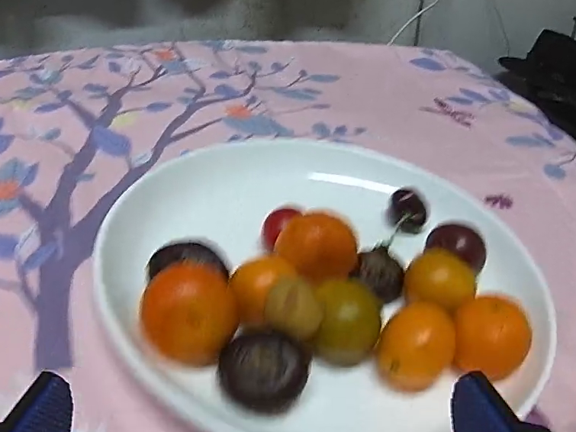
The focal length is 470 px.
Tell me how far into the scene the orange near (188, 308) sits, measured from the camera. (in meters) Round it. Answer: 0.19 m.
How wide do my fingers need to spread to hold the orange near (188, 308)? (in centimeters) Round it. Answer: 4 cm.
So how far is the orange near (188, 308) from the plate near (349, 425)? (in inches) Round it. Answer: 3 in.
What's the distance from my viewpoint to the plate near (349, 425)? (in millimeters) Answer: 196 mm.
